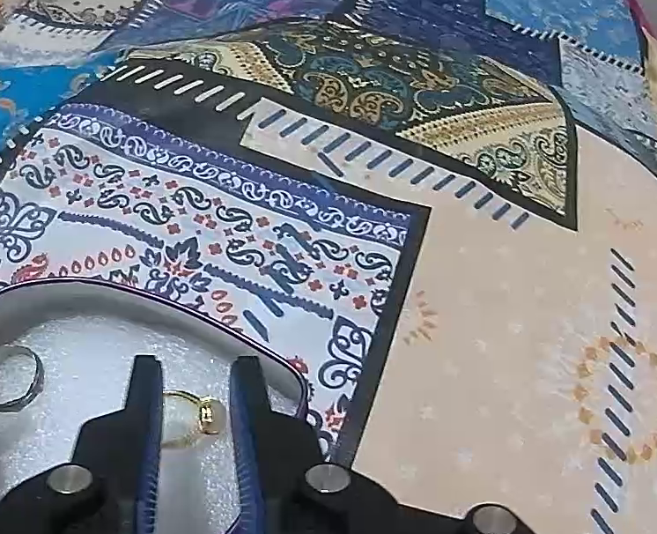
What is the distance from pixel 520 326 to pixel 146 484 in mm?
165

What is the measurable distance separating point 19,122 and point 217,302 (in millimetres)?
153

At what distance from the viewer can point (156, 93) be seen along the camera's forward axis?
0.748 ft

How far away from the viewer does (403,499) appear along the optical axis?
158mm

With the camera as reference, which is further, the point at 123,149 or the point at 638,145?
the point at 638,145

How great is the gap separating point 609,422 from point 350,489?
0.503 ft

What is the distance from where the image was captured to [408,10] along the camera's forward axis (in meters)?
0.492

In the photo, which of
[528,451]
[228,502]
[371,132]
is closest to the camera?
[228,502]

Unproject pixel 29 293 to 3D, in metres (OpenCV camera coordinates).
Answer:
(-0.086, 0.009, 0.141)

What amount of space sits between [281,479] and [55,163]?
0.179m

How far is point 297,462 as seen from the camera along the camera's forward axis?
0.090 meters

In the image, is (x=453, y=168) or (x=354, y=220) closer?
(x=354, y=220)

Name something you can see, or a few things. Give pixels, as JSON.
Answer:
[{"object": "box", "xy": [170, 298]}, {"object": "gold ring", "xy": [206, 417]}]

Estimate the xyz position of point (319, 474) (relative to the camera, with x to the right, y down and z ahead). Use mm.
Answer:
(0, 33, 84)

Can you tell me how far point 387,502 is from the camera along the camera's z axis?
0.080 meters

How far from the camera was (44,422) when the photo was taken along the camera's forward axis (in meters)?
0.130

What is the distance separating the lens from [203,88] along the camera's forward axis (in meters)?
0.234

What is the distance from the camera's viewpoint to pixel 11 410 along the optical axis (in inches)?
5.08
